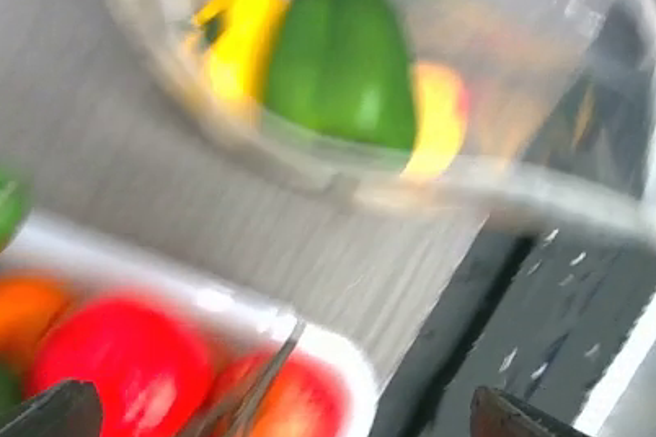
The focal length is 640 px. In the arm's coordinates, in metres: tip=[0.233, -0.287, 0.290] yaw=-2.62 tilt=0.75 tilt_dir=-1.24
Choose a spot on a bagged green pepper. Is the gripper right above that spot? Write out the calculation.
Bagged green pepper: at (341, 59)
Going straight down, the gripper lands at: (223, 302)
Error right in the image: about 0.053 m
Error up in the image: about 0.115 m
Image right, in the arm's axes = (cos(yaw), sin(yaw)) = (cos(-2.62), sin(-2.62)) = (-0.867, -0.498)
Image up, in the arm's axes = (-sin(yaw), cos(yaw)) = (0.498, -0.867)
Move = error right * image right + error up * image up = 0.053 * (-0.867, -0.498) + 0.115 * (0.498, -0.867) = (0.011, -0.126) m
Goal = tip + move = (0.233, -0.287) + (0.011, -0.126) = (0.244, -0.413) m
Length of the move = sqrt(0.011^2 + (-0.126)^2) = 0.126 m
Lined up (within 0.02 m)? 0.126 >= 0.02, so no
